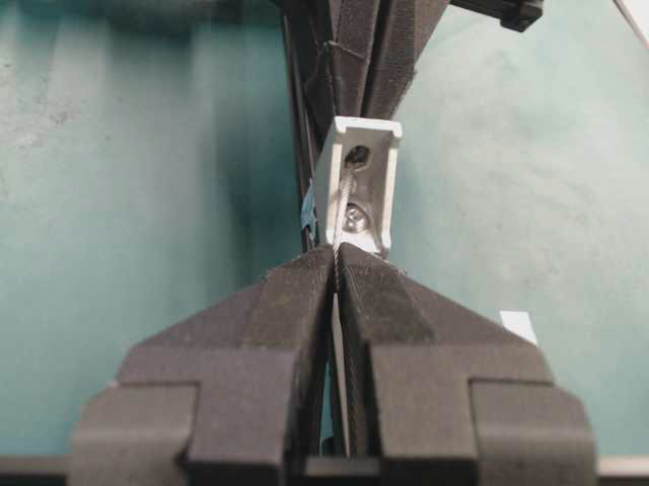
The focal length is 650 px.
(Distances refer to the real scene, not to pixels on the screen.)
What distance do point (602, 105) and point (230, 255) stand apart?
0.21 meters

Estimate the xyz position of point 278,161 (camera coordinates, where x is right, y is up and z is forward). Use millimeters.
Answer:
(-14, 30, 247)

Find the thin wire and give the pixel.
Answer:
(344,204)

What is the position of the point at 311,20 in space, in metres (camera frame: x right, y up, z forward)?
(-0.001, 0.067, 0.197)

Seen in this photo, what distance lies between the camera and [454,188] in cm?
25.9

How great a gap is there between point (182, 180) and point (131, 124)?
3.2cm

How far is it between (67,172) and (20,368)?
142 millimetres

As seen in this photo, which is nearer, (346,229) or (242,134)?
(346,229)

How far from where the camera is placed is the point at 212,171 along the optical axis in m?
0.24

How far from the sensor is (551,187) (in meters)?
0.27

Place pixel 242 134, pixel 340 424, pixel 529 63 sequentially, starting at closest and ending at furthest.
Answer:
1. pixel 340 424
2. pixel 242 134
3. pixel 529 63

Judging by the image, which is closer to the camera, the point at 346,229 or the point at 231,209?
the point at 346,229

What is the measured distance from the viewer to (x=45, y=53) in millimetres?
253

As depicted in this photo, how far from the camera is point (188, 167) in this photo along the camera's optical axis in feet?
0.77

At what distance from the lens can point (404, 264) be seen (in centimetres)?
23.1

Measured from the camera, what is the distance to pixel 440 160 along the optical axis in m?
0.27

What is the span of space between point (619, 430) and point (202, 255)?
151mm

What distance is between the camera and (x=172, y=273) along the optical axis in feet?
0.51
